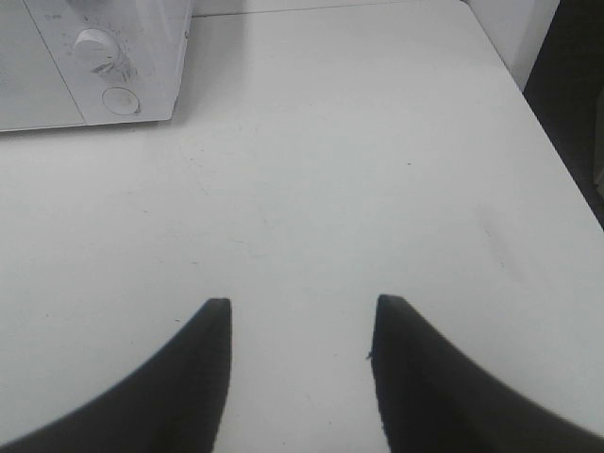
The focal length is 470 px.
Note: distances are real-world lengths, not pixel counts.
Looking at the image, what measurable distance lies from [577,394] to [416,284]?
0.135 m

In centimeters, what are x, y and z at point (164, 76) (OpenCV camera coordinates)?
(-14.2, -13.6, 49.0)

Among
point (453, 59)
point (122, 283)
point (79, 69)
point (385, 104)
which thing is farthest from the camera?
point (453, 59)

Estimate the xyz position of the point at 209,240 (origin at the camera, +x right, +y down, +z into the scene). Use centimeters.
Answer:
(-8.5, 2.9, 43.6)

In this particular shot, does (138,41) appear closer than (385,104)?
Yes

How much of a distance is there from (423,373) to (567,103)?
2.126m

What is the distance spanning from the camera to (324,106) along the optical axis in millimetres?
556

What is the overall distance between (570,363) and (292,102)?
38.2 cm

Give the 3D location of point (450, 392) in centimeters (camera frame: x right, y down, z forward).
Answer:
(2.4, 2.9, 7.6)

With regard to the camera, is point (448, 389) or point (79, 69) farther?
point (79, 69)

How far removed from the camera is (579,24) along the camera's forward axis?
211.3 centimetres

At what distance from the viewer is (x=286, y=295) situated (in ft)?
1.301

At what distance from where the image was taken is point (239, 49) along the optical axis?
24.98 inches

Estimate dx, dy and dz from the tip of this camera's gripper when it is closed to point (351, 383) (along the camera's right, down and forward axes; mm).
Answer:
(36, 98, 229)

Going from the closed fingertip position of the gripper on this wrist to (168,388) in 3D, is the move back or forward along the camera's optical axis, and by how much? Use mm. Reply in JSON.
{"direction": "back", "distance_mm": 44}

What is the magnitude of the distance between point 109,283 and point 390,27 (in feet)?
1.626

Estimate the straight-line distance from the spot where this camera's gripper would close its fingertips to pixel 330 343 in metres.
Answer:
0.261

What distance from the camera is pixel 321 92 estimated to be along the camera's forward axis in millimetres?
572

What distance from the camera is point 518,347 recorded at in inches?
14.30

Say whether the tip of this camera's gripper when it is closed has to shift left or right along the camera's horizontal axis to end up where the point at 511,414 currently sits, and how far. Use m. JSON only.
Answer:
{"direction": "right", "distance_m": 0.030}

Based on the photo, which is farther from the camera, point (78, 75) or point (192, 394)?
point (78, 75)

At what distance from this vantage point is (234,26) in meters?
0.671

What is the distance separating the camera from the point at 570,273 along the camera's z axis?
15.89 inches

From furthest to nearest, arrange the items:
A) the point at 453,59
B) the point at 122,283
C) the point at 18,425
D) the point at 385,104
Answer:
the point at 453,59
the point at 385,104
the point at 122,283
the point at 18,425

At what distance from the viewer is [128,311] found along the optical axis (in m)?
0.392

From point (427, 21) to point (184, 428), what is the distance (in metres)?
0.692

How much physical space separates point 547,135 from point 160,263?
0.438 metres
